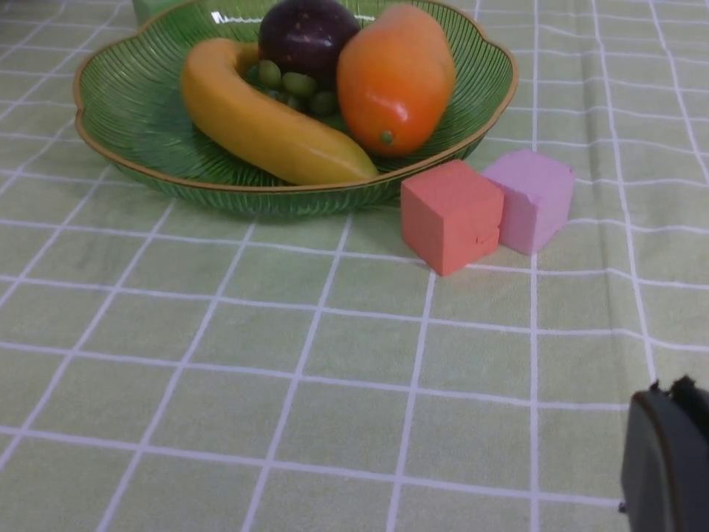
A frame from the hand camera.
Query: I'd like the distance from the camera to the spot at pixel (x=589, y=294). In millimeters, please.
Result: Approximately 299 millimeters
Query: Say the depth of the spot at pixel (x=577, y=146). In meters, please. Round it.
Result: Approximately 0.39 meters
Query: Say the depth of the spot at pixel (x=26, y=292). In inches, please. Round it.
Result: Approximately 13 inches
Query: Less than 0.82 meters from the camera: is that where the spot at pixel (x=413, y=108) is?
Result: Yes
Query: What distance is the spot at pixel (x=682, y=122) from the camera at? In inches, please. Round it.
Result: Approximately 16 inches
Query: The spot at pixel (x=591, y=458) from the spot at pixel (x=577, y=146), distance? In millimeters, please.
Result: Approximately 216 millimeters
